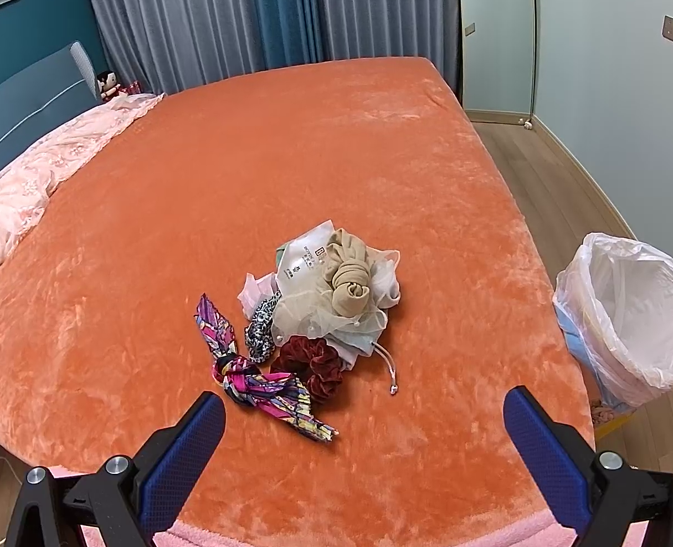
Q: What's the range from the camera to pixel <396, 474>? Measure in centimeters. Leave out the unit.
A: 27.4
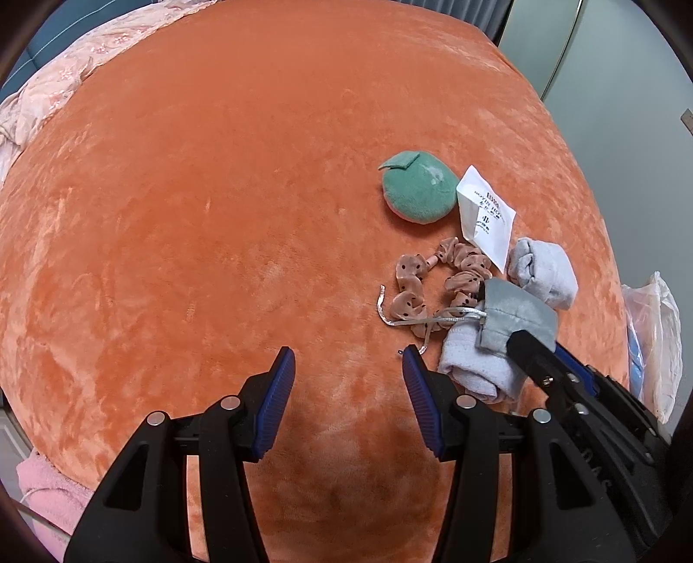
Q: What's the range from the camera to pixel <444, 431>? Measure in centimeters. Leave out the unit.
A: 6.7
